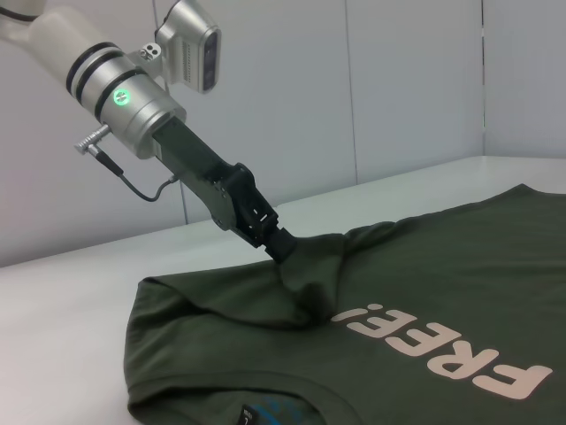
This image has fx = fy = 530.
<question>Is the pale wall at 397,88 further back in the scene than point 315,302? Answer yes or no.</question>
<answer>Yes</answer>
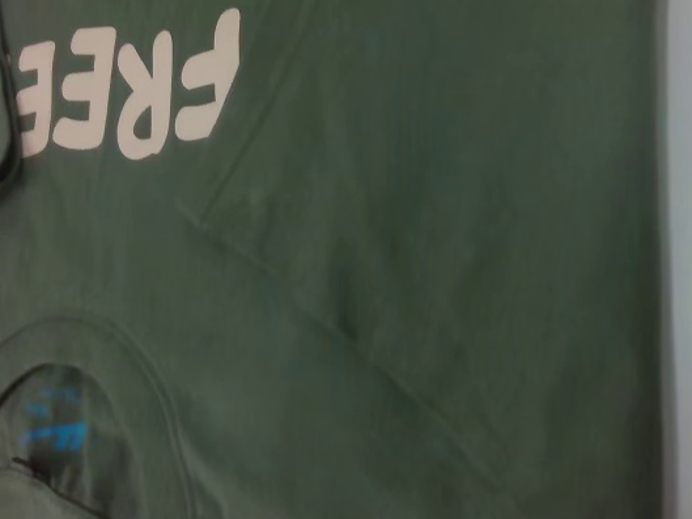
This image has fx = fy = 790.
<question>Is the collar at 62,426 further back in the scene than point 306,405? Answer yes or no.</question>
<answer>Yes</answer>
